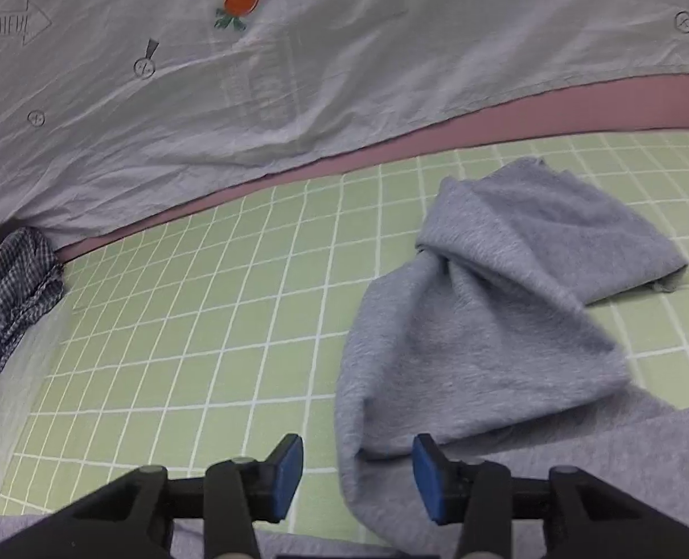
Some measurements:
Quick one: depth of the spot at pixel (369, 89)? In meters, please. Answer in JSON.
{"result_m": 0.400}
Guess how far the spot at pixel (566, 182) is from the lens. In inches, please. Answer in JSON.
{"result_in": 11.4}
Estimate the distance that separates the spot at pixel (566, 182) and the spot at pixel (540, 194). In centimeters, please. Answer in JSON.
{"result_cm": 2.5}
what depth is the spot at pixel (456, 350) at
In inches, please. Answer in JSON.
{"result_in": 8.8}
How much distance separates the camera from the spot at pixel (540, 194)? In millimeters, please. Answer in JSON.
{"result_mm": 295}
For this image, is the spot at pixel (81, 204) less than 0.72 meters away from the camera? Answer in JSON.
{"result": true}
